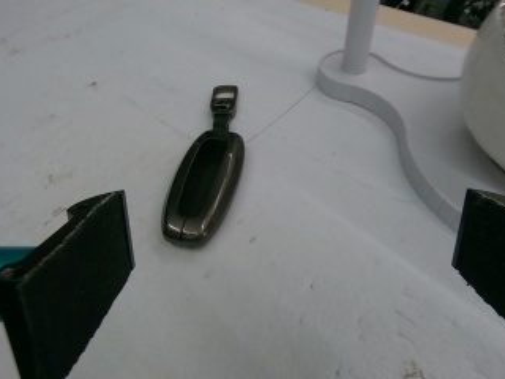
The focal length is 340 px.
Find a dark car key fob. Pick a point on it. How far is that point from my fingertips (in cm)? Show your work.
Where the fingertips would meet: at (282, 209), depth ≈ 11.2 cm
Dark car key fob: at (205, 182), depth ≈ 21.0 cm
Ahead = object depth − fingertip depth = 21.0 − 11.2 = 9.8 cm
Right of the fingertips ≈ -3.9 cm
Down from the fingertips ≈ -1.1 cm
Straight-line distance = √(ahead² + right² + down²) = √(9.8² + (-3.9)² + (-1.1)²) = 10.6 cm
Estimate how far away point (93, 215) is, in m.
0.076
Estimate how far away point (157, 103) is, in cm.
28.6
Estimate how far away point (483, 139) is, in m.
0.187
